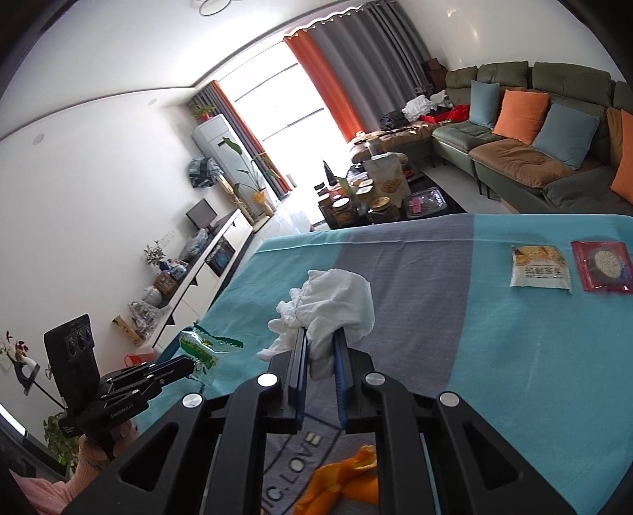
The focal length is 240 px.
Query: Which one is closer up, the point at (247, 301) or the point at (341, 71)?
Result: point at (247, 301)
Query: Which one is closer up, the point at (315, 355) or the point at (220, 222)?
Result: point at (315, 355)
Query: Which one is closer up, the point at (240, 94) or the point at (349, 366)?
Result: point at (349, 366)
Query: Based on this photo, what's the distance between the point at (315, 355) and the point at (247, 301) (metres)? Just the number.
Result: 0.23
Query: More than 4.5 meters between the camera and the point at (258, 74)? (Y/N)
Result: N
